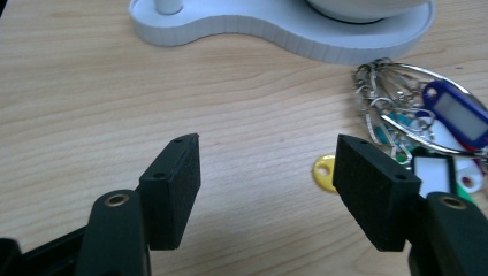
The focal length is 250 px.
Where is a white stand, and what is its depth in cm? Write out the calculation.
Position in the image: (283, 21)
Edges: (136, 30), (423, 33)
Apparent size = √((423 - 136)² + (33 - 30)²) = 287 px
Actual size ≈ 21.8 cm
Distance from the camera = focal length · actual size / apparent size = 250 · 21.8 / 287 = 19.0 cm
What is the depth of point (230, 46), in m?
0.191
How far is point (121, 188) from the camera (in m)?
0.130
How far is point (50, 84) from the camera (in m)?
0.163
